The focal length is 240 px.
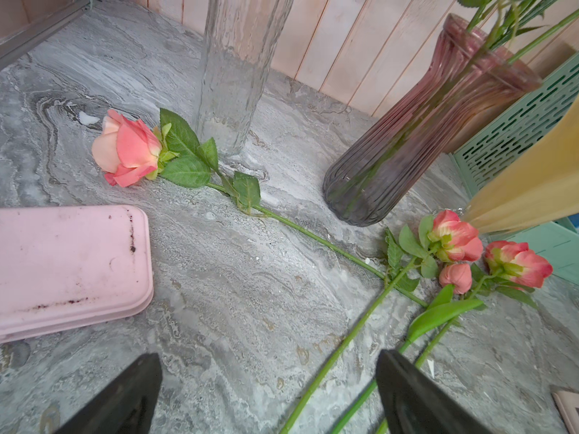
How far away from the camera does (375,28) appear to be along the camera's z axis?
1.644 feet

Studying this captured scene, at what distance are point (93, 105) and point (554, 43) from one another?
2.641ft

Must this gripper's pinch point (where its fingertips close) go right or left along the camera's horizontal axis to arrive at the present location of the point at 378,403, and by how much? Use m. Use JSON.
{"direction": "right", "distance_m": 0.095}

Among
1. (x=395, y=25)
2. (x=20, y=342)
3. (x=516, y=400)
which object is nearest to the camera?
(x=20, y=342)

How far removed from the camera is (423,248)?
37.4 centimetres

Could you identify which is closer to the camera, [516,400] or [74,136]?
[74,136]

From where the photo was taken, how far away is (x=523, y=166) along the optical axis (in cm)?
34.9

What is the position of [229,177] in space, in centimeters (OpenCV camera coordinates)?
(-7.9, -4.8, 30.9)

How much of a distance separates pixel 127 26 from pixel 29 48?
15.3cm

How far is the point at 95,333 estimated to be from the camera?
175mm

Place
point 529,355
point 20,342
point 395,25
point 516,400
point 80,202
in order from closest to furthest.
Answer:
point 20,342 → point 80,202 → point 516,400 → point 529,355 → point 395,25

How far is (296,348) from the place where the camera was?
0.24 meters

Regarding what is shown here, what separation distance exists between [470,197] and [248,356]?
56.7cm

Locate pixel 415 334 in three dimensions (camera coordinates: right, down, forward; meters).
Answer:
(0.145, 0.128, 0.295)

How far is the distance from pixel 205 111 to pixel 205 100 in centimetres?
1.1

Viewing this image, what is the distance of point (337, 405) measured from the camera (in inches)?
8.90

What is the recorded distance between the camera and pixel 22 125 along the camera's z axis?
0.754ft

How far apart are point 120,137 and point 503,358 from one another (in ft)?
1.73

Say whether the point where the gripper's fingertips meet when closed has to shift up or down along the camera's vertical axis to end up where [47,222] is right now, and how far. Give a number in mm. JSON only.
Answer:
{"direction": "up", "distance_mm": 48}

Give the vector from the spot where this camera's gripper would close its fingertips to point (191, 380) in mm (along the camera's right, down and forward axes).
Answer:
(-71, 71, 93)

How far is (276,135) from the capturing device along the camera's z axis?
1.306 feet

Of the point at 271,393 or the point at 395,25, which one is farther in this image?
the point at 395,25

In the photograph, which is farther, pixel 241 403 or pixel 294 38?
pixel 294 38

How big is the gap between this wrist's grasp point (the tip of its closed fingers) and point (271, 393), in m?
0.15

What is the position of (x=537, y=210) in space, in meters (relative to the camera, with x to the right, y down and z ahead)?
(0.323, -0.008, 0.350)

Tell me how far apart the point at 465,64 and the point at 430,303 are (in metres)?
0.25

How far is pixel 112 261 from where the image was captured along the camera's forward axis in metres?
0.18
